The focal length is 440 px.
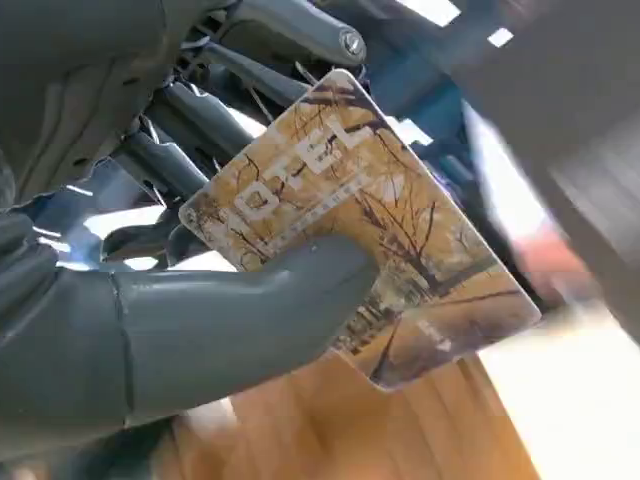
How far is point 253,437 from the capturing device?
27.1 cm

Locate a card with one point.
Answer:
(377, 230)

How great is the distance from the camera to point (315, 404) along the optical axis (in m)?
0.247

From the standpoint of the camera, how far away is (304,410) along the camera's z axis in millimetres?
251

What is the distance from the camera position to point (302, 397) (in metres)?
0.252
